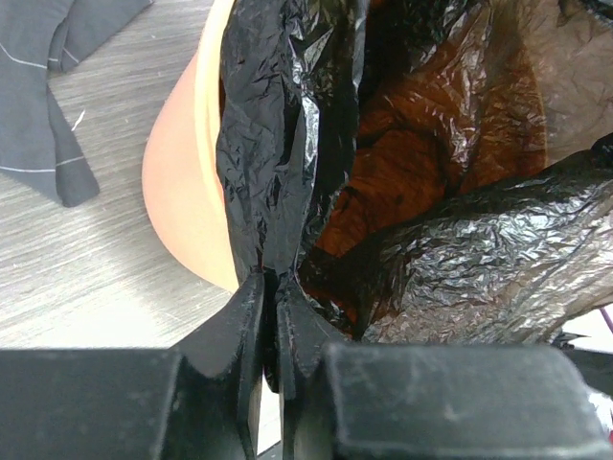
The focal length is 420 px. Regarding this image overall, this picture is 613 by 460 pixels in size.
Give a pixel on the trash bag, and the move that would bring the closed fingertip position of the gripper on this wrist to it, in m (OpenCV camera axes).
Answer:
[282,144], offset (0.006, -0.045, -0.021)

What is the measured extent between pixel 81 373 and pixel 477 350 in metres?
0.032

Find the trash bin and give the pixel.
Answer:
[176,192]

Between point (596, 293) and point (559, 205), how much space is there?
4.5 cm

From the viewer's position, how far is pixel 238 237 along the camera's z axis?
14.0cm

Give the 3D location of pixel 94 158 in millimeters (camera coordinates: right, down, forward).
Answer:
(-191, -64, 358)

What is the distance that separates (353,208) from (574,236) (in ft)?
0.578

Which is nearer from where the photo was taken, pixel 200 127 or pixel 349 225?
pixel 200 127

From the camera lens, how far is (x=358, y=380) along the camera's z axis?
0.109 ft

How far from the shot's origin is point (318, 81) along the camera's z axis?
13.6 centimetres

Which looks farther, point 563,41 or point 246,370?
point 563,41

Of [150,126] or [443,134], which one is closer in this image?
[443,134]

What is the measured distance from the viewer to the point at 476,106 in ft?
0.916

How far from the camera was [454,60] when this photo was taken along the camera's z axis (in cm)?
27.1

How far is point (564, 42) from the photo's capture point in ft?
0.775

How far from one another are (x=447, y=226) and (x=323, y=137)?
0.343 ft

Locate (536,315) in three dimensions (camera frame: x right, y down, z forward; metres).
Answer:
(0.106, 0.040, 0.198)

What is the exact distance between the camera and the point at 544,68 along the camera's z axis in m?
0.251

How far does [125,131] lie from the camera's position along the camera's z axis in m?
0.374
